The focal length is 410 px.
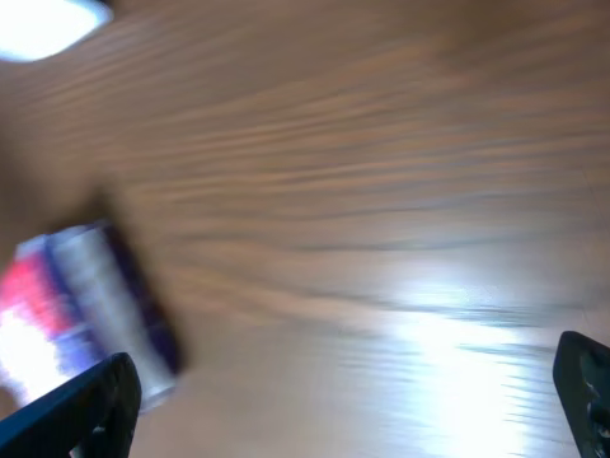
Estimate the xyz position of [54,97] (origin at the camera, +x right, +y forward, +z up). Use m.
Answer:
(-0.178, 0.305, 0.094)

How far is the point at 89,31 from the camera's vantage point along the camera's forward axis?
10.17 inches

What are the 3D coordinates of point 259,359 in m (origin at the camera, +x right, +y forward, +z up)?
(-0.027, 0.257, -0.080)

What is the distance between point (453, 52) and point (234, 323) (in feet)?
0.636

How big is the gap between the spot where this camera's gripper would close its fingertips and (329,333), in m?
0.130

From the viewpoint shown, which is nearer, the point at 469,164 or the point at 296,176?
the point at 469,164

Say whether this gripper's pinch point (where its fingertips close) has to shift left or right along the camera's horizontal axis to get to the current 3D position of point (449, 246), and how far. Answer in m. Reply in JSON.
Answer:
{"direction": "right", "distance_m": 0.056}

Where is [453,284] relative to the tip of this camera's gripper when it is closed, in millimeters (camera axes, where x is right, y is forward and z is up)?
(59, 83, 10)

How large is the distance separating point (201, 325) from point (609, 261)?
0.760 ft

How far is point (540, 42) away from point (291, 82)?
107mm

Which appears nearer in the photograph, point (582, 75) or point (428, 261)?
point (582, 75)

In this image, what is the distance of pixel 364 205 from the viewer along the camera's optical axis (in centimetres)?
19.2

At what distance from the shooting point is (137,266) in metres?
0.301

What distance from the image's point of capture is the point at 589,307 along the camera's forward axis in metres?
0.150

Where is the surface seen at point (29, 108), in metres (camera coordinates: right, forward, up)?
(-0.208, 0.325, 0.091)

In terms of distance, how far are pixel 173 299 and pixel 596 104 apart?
261 millimetres

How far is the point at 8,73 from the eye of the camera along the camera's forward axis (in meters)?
0.329

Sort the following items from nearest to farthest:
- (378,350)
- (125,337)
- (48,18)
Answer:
(378,350) → (48,18) → (125,337)

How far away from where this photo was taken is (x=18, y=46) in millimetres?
257

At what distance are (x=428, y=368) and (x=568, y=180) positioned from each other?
0.345 ft

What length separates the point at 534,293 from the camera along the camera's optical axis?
0.159m

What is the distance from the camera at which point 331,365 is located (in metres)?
0.227

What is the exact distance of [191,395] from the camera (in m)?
0.306

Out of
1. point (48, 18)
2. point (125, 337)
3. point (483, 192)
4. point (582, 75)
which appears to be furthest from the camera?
point (125, 337)

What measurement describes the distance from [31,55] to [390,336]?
0.284 meters

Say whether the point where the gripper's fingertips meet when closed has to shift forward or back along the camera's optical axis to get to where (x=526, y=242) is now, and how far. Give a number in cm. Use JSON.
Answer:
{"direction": "forward", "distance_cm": 6.2}

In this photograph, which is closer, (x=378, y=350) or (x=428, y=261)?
(x=428, y=261)
